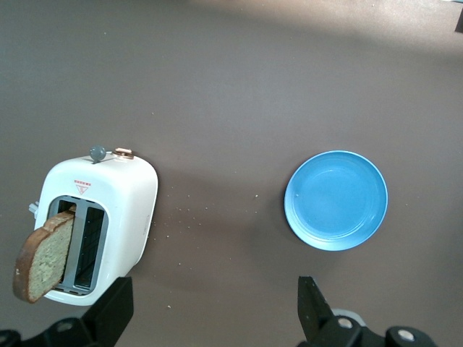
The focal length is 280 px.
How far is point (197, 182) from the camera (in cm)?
55.7
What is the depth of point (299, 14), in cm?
51.6
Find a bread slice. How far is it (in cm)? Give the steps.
Position in the image: (40, 262)
Edge pixels: (31, 302), (51, 217)
Span in the image = sqrt((51 - 31)**2 + (302 - 217)**2) = 87 px
Physical span ~ 10.8 cm
Depth = focal length * physical span / span in the image = 280 * 10.8 / 87 = 34.8 cm
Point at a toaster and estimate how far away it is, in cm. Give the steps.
Position in the image: (110, 186)
Edge pixels: (72, 303), (103, 149)
Span in the image = sqrt((103 - 72)**2 + (303 - 149)**2) = 157 px
Physical span ~ 23.5 cm
Depth = focal length * physical span / span in the image = 280 * 23.5 / 157 = 41.9 cm
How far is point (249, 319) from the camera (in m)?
0.60
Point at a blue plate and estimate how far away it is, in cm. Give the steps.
Position in the image: (336, 191)
Edge pixels: (284, 200), (387, 200)
Span in the image = 387 - 284 = 103 px
Physical span ~ 19.9 cm
Depth = focal length * physical span / span in the image = 280 * 19.9 / 103 = 54.1 cm
